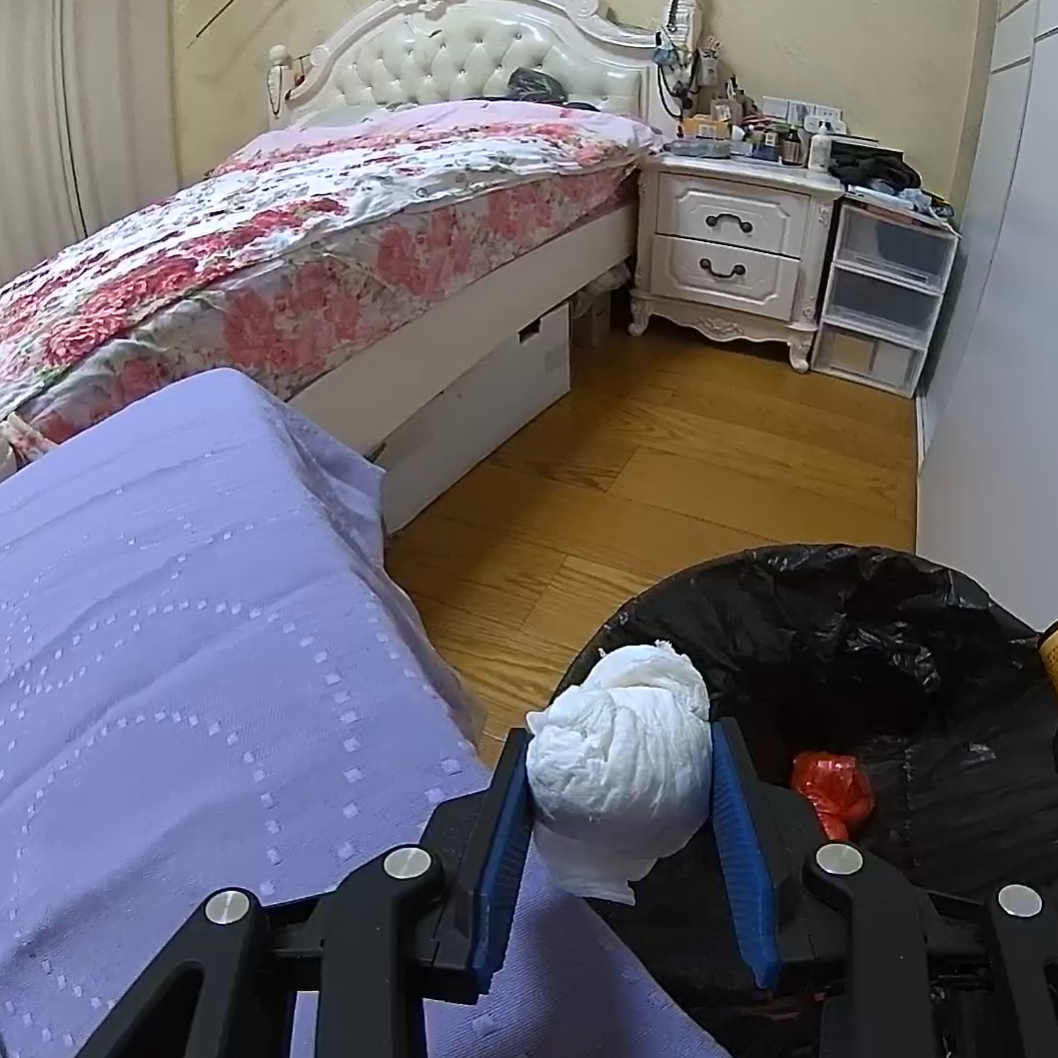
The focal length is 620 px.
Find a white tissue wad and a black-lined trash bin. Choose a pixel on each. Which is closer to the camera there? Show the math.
White tissue wad: at (621, 750), depth ≈ 10.0 cm
Black-lined trash bin: at (876, 655), depth ≈ 30.3 cm
Comparison: 10.0 < 30.3
Answer: white tissue wad
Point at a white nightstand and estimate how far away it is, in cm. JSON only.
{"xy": [732, 234], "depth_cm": 139.6}
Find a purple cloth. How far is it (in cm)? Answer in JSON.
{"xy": [187, 678], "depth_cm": 14.7}
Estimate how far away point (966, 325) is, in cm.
111.3
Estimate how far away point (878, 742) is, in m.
0.328
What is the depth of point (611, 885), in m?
0.112
